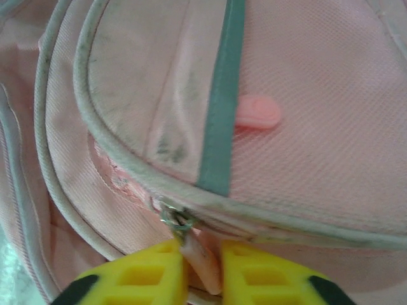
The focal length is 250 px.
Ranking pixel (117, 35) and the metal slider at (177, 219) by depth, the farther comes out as pixel (117, 35).
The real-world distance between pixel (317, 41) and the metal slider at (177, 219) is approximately 11.1 cm.
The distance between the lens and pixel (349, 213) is 8.6 cm.
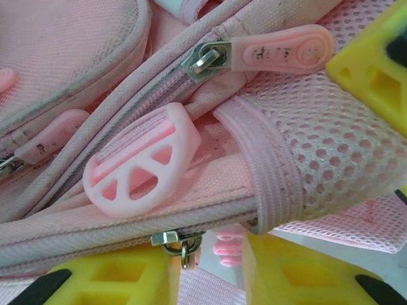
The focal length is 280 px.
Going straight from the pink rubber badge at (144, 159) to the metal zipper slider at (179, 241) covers 2.2 cm.
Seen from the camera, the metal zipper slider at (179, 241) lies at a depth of 6.7 cm.
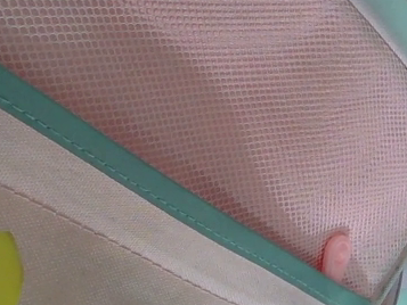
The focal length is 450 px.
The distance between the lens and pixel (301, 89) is 16.0 cm.
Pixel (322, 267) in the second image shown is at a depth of 6.8 cm.
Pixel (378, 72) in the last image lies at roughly 16.8 cm from the camera.
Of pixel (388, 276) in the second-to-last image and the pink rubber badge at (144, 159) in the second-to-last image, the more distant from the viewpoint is pixel (388, 276) in the second-to-last image.
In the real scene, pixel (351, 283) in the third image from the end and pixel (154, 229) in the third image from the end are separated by 8.5 cm, point to point.
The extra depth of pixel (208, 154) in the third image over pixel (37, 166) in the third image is 2.5 cm.
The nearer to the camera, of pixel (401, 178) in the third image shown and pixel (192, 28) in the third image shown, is pixel (192, 28) in the third image shown.
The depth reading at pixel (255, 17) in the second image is 7.6 cm.
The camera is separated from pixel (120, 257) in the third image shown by 14.3 cm.
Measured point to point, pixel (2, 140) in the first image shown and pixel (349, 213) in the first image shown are 15.0 cm apart.
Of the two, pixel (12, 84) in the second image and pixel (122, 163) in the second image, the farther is pixel (12, 84) in the second image.
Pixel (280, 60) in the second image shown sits 7.7 cm from the camera.
